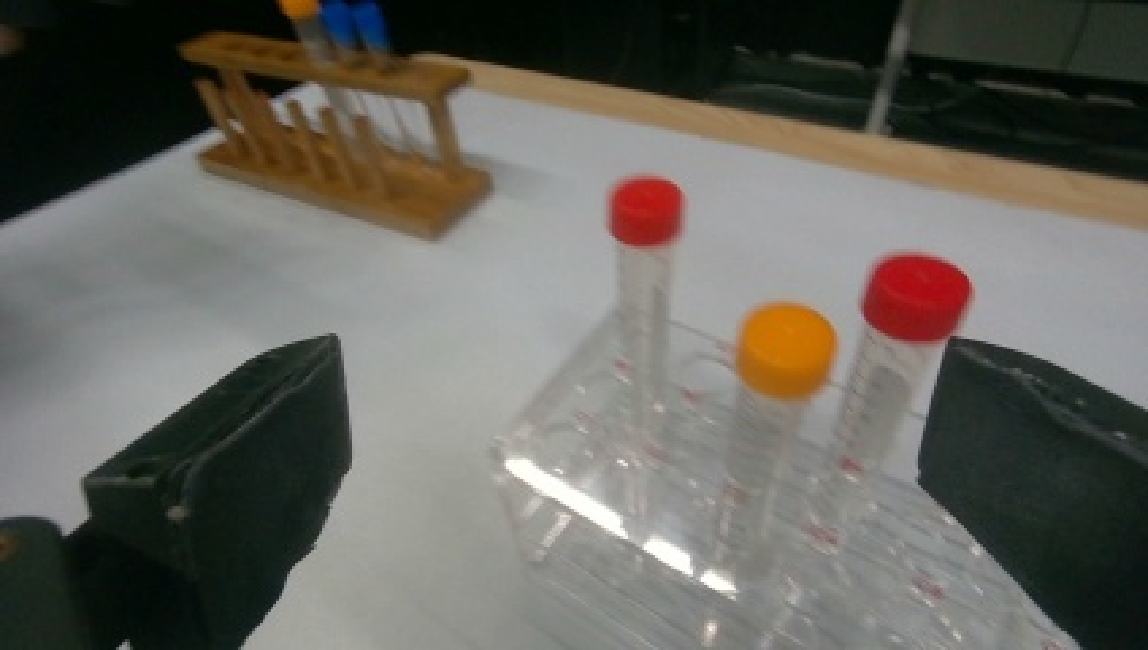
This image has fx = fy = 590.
Q1. What's the depth to the orange cap located at [786, 345]? Round it.
A1. The camera is separated from the orange cap located at [786, 345] by 13 centimetres.

Q2. Is the breadth of the orange cap located at [786, 345] smaller than 4 centimetres?
A2. Yes

Q3. What distance separates the wooden rack located at [377, 190] from the camera? Round it.
A3. Relative to the camera, the wooden rack located at [377, 190] sits at a depth of 38 centimetres.

